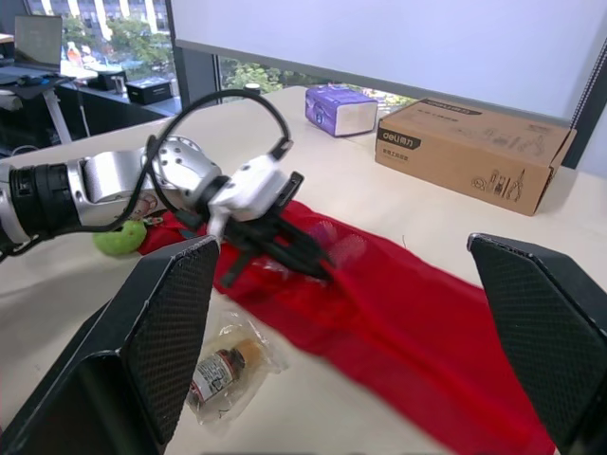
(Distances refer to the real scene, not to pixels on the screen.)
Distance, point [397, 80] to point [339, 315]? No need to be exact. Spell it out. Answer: Seventy-three centimetres.
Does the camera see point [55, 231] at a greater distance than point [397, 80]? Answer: No.
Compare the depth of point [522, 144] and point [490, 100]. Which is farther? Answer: Point [490, 100].
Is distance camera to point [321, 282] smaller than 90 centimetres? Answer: Yes.
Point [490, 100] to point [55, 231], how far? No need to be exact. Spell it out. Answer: Eighty-two centimetres.
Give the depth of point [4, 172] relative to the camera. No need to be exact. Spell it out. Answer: Twenty-nine centimetres.
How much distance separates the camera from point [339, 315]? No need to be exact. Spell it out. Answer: Thirty-three centimetres.
